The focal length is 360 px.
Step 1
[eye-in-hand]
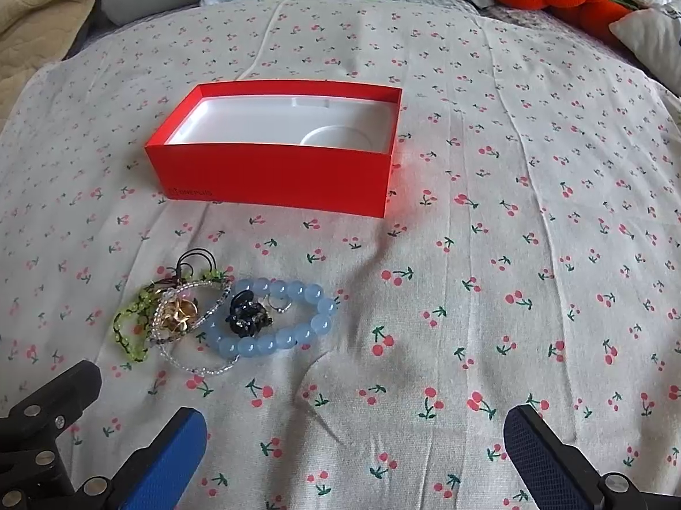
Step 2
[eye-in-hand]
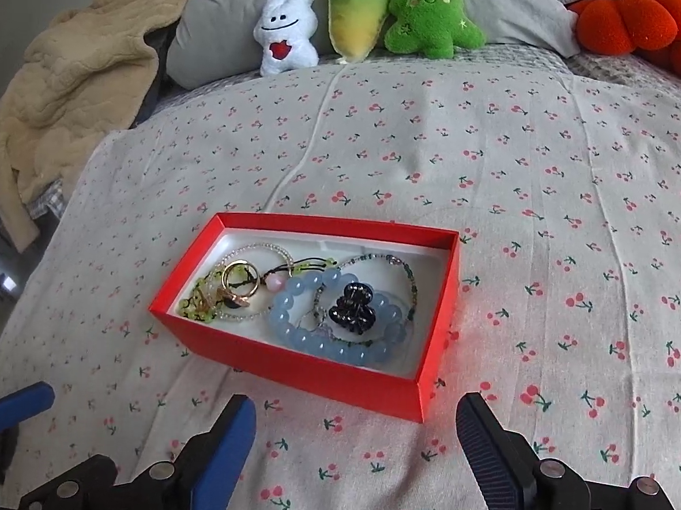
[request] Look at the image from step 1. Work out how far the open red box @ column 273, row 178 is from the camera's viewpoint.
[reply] 22.1 centimetres
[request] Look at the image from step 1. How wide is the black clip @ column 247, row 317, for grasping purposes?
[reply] 2.4 centimetres
